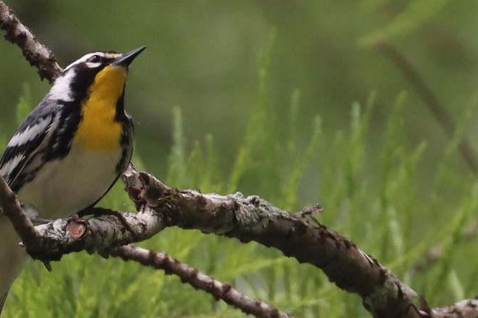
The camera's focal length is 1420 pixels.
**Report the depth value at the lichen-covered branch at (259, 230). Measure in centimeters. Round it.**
The camera is 47 centimeters from the lichen-covered branch at (259, 230).

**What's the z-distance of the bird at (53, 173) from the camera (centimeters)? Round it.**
Looks like 60 centimeters.

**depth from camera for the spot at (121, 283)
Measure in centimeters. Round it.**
Close to 57 centimeters.

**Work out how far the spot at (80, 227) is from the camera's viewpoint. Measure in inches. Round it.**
I'd say 18 inches.

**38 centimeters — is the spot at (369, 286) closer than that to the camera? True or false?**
false

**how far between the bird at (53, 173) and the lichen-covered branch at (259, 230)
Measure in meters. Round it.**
Roughly 0.15 meters.

